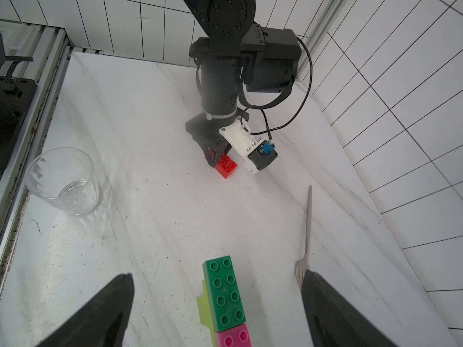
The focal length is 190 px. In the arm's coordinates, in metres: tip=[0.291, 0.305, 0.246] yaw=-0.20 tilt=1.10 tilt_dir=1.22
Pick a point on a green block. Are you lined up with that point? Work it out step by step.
Green block: pixel (224, 296)
Spot straight below the gripper: (171, 307)
Error right in the image ≈ 0.048 m
Error up in the image ≈ 0.007 m
Image right, in the arm's axes = (cos(yaw), sin(yaw)) = (cos(-0.20), sin(-0.20)) = (0.980, -0.199)
Image up, in the arm's axes = (-sin(yaw), cos(yaw)) = (0.199, 0.980)
Move = error right · image right + error up · image up = 0.048 · (0.980, -0.199) + 0.007 · (0.199, 0.980) = (0.048, -0.003) m
Goal = tip + move = (0.291, 0.305) + (0.048, -0.003) = (0.339, 0.302) m
Distance to move = √(0.048² + (-0.003)²) = 0.048 m
Lined up (within 0.02 m)? 0.048 ≥ 0.02, so no
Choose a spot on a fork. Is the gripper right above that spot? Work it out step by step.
Fork: pixel (308, 222)
Spot straight below the gripper: (171, 307)
Error right in the image ≈ 0.255 m
Error up in the image ≈ 0.140 m
Image right, in the arm's axes = (cos(yaw), sin(yaw)) = (cos(-0.20), sin(-0.20)) = (0.980, -0.199)
Image up, in the arm's axes = (-sin(yaw), cos(yaw)) = (0.199, 0.980)
Move = error right · image right + error up · image up = 0.255 · (0.980, -0.199) + 0.140 · (0.199, 0.980) = (0.278, 0.086) m
Goal = tip + move = (0.291, 0.305) + (0.278, 0.086) = (0.569, 0.391) m
Distance to move = √(0.278² + 0.086²) = 0.291 m
Lined up (within 0.02 m)? 0.291 ≥ 0.02, so no
